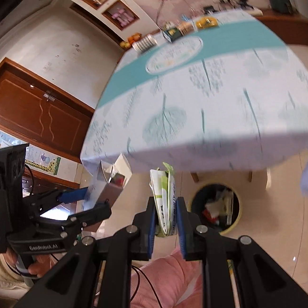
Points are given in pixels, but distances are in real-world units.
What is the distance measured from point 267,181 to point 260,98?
0.65m

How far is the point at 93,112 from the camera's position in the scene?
2166 mm

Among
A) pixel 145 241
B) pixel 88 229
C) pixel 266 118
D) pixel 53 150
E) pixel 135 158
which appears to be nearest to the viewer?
pixel 145 241

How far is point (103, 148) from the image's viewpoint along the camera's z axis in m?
0.38

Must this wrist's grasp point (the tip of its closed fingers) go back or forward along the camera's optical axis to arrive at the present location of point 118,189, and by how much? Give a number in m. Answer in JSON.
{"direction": "forward", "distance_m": 0.041}

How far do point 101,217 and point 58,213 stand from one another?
2177mm

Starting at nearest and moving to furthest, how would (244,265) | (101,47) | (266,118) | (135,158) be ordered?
(244,265)
(266,118)
(135,158)
(101,47)

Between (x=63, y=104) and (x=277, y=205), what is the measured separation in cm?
272.4

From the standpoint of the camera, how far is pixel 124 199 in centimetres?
119.4

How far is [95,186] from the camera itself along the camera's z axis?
0.18m

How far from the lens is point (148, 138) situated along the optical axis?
28.3 centimetres

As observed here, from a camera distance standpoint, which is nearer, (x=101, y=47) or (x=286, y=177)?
(x=286, y=177)

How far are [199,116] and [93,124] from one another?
393 mm

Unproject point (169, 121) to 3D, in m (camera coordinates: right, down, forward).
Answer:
(0.027, -0.061, 0.266)

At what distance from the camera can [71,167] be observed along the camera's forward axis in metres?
1.80

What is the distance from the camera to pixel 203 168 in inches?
12.46

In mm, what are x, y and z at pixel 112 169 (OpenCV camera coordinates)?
(-52, 18, 175)

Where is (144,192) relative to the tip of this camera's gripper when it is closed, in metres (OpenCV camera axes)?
(-0.084, 0.250, 0.960)

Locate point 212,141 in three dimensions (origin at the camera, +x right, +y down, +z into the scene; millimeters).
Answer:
(86, -20, 204)

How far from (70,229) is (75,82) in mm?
2549

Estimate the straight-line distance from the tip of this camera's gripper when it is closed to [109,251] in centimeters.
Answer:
7.8

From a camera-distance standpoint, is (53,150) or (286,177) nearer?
(286,177)

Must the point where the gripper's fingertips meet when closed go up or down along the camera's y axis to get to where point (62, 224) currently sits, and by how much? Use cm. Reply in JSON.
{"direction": "down", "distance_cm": 2.5}

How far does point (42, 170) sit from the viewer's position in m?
1.45

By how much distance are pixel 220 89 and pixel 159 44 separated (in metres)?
0.41

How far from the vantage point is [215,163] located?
27.2 cm

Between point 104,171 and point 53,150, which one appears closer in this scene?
point 104,171
